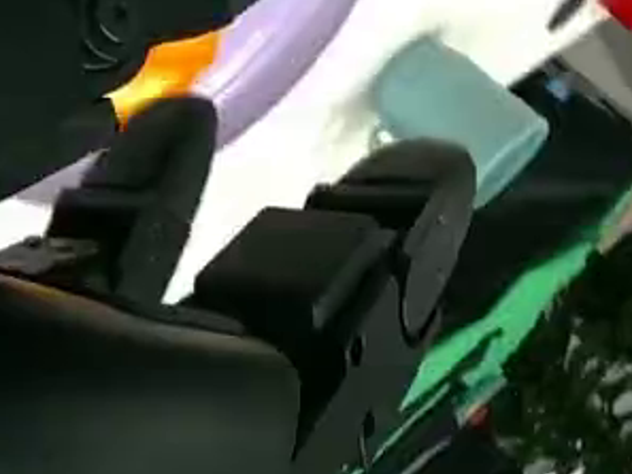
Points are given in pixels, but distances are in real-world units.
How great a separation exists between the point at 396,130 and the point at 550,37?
0.28 metres

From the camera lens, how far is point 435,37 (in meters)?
0.56

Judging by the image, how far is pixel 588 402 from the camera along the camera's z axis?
4.39 meters

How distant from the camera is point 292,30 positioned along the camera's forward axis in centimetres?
38.7

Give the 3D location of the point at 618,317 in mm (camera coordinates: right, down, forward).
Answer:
(1536, 408, 4279)

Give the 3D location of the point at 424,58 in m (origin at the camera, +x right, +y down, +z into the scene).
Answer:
(0.071, -0.117, 0.537)

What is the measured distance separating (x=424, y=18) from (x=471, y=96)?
58mm

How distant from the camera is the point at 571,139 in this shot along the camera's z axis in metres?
1.17

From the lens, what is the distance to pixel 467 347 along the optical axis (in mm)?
1123

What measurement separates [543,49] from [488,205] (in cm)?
36.8

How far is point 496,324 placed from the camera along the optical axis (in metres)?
1.16

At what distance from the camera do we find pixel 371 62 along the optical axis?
0.52 metres

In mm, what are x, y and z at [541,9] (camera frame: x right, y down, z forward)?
(185, -187, 671)

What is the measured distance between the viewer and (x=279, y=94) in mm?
402

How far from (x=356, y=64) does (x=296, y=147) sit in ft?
0.22

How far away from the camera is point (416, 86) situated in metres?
0.53
